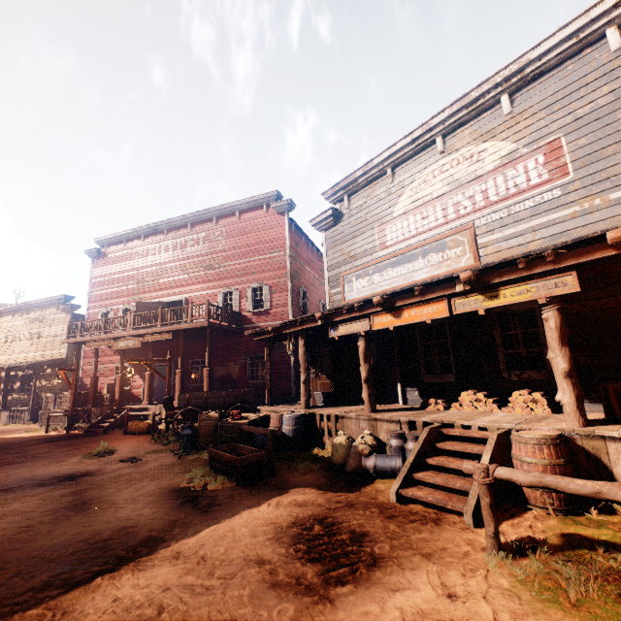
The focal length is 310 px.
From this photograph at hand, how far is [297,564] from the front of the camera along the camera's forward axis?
11.1 ft

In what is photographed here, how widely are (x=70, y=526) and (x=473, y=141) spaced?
11.5 meters

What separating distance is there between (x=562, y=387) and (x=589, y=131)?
211 inches

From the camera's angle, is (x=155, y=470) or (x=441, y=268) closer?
(x=441, y=268)

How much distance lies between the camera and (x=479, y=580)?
2.94 meters

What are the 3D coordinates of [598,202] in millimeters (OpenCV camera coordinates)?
(5657, -2127, 6105)

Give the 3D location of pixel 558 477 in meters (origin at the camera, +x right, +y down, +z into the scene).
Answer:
(2.43, 1.64, 3.04)

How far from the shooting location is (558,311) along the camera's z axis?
4984 mm

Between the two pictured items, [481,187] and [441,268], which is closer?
[441,268]

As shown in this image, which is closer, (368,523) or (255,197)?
(368,523)

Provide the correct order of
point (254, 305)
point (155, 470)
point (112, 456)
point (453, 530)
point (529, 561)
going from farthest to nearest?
point (254, 305), point (112, 456), point (155, 470), point (453, 530), point (529, 561)

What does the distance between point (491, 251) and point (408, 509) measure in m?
6.03

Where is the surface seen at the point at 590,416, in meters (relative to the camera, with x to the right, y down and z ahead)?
(4.92, 1.87, 5.46)

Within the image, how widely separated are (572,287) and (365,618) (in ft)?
16.7

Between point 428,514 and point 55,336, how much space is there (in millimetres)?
27754

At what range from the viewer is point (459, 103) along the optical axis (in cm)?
819

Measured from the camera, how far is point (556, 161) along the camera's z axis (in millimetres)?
6711

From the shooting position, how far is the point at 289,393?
16219 mm

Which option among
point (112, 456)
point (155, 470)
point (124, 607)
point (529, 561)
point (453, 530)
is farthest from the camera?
point (112, 456)

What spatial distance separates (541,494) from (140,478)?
7498 millimetres

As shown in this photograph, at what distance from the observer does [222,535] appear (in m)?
4.14

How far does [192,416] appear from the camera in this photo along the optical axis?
36.5 feet

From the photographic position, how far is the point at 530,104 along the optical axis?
23.6ft
